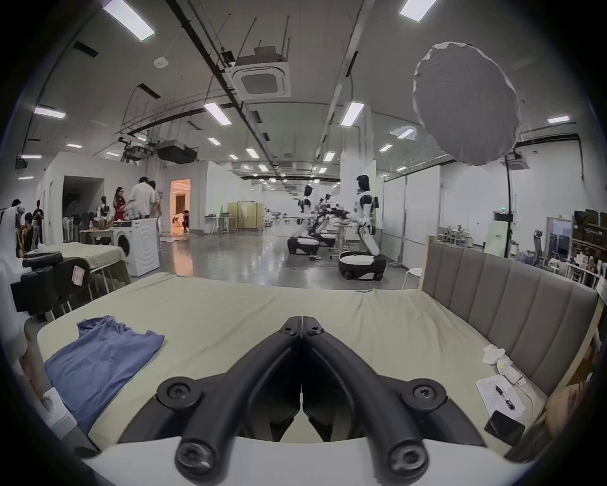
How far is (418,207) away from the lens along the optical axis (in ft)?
8.599

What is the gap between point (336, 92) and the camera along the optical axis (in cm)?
360.0

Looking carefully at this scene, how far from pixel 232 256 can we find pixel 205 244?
66.12 inches

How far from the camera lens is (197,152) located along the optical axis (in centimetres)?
625.4

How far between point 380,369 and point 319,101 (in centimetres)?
728.0

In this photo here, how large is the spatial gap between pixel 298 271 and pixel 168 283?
7.285 ft

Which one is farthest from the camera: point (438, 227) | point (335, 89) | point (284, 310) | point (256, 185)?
point (256, 185)

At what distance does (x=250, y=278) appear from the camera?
2587 millimetres

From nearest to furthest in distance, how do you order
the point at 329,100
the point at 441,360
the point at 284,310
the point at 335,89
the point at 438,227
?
the point at 441,360
the point at 284,310
the point at 438,227
the point at 335,89
the point at 329,100

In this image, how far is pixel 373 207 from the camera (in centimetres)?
240.9

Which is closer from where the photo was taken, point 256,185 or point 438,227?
point 438,227

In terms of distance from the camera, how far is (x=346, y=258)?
2.595m

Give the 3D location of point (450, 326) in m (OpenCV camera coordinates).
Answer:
(0.692, 0.390, 0.599)

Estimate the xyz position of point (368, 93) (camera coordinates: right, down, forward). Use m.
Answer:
(2.154, -4.984, 4.363)

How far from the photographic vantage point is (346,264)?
8.301ft

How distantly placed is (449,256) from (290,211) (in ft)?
23.075

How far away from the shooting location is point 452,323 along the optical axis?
0.612 m

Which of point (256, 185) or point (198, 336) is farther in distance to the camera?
point (256, 185)

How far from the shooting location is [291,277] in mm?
2707

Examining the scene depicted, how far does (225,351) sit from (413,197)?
11.180 feet

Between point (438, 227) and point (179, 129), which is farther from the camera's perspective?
point (179, 129)

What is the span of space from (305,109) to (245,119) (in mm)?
2913

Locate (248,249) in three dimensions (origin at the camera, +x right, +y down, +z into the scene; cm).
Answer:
(-144.2, 16.2, 456.6)
